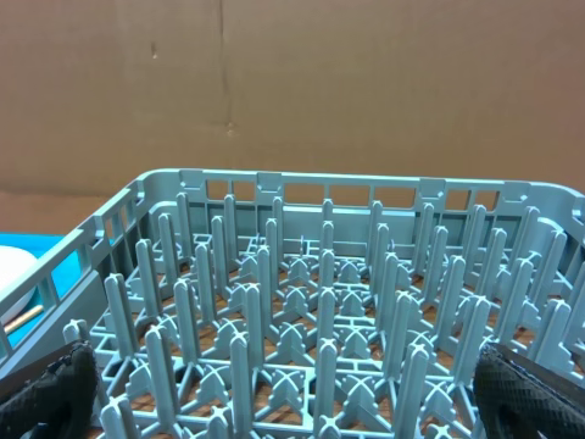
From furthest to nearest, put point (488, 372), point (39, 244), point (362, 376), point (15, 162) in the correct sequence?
point (15, 162) > point (39, 244) > point (362, 376) > point (488, 372)

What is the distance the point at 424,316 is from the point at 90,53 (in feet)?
1.851

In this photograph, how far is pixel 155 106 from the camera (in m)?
0.584

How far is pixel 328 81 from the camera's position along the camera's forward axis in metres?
0.547

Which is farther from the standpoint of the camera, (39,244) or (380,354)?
(39,244)

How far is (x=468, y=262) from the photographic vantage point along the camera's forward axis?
45.4 cm

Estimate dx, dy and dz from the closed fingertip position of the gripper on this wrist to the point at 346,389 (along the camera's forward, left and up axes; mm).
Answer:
(196, -42, -90)

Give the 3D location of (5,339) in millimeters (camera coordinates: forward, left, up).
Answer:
(252, 188, -79)

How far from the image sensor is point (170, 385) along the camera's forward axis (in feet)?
0.824

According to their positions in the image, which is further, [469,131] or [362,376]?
[469,131]

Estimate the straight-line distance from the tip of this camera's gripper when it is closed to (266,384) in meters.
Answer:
0.234

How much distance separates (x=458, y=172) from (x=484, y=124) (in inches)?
2.91

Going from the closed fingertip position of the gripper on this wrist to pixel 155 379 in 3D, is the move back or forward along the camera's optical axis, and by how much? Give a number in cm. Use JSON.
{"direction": "forward", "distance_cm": 15.1}

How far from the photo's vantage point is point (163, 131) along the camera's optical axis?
0.599 metres

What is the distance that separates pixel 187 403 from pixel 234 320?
3.27 inches

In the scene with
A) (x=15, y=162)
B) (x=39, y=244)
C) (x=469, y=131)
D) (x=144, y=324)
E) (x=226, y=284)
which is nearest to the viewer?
(x=144, y=324)

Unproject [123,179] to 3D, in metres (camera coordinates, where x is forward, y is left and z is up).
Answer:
(0.647, 0.279, 0.066)

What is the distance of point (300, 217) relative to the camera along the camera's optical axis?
47.8 cm

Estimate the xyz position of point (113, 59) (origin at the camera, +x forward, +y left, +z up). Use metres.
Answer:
(0.560, 0.257, 0.231)

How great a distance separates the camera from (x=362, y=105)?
55.7 cm

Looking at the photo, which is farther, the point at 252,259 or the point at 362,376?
the point at 252,259

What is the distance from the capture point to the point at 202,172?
47.1cm

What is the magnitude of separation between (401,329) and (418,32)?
0.403 meters

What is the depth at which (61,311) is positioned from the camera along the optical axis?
301 millimetres

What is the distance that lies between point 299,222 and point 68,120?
0.414 metres

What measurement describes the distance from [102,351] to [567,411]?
0.334 meters

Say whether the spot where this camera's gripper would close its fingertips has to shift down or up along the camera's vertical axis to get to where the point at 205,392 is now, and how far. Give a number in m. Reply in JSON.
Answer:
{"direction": "down", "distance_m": 0.091}
